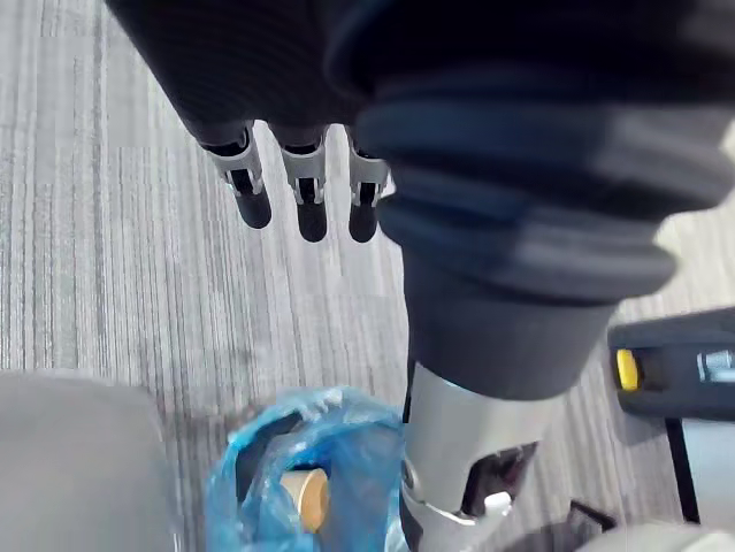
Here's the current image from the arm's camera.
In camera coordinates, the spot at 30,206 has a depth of 0.481 meters.
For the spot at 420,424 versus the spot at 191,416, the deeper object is the spot at 191,416.
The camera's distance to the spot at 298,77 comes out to 0.066 meters.
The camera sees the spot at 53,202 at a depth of 0.498 meters.
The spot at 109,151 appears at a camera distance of 0.559 meters.
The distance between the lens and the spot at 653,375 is 1.115 meters.
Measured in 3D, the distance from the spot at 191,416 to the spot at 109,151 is 0.427 meters.
